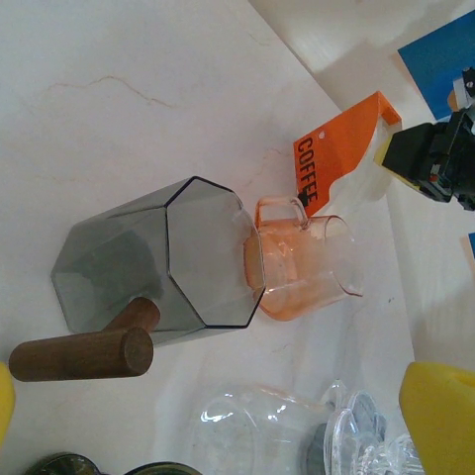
Query: If you widened the canvas to add room next to the grey dripper at (161, 257) on the side away from the orange dripper at (299, 261), which edge would you extend, right or left?
Result: left
Query: To look directly at the grey dripper at (161, 257), should a person sharing the camera's viewpoint turn left or right?
Result: left
Query: Starting at the camera, which would the arm touch after the longer straight move, the orange dripper at (299, 261) or the grey dripper at (161, 257)?
Result: the orange dripper
